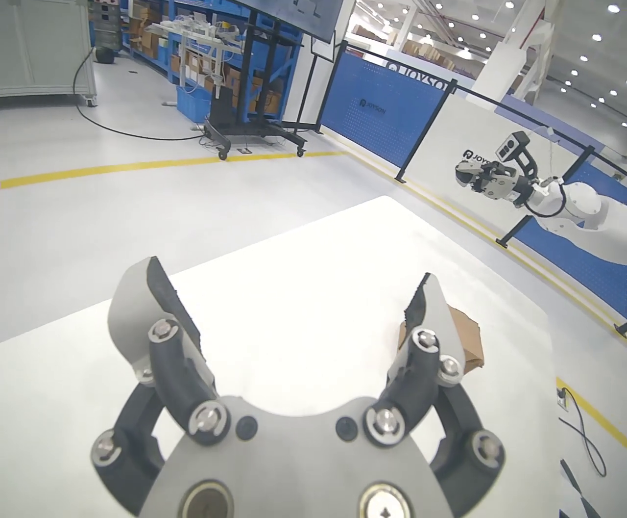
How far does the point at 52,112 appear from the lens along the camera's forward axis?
1.809m

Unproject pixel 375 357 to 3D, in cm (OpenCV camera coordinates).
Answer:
(10.8, 13.3, 33.0)

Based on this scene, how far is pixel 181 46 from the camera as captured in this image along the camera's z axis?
2.473 meters

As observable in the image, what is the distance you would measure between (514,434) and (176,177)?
1.944m

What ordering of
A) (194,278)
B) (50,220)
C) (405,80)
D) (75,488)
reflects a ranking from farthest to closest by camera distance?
(405,80) > (50,220) > (194,278) > (75,488)

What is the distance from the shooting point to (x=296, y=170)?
2308 mm

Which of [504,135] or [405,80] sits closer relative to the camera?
[504,135]

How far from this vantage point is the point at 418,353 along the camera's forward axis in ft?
0.235

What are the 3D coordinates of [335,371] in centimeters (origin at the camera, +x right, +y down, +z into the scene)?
(4.6, 13.5, 29.3)

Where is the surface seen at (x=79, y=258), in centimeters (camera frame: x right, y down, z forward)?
(-94.5, -2.1, 95.9)

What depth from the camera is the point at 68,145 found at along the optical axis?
1526 mm

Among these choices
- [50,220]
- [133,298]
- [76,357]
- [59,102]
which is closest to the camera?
[133,298]

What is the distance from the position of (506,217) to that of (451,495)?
3.432 m

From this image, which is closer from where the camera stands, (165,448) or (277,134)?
(165,448)

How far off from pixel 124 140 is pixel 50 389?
225.0 cm

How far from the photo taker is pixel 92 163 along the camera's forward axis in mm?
1457

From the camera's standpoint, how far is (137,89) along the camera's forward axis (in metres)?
2.776

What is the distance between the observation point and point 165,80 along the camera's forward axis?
3.425 meters

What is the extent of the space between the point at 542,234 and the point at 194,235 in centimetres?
338.5

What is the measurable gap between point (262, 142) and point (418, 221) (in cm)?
235.9

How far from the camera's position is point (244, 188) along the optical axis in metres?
1.763

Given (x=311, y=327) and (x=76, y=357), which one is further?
(x=311, y=327)

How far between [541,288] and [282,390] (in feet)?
10.124
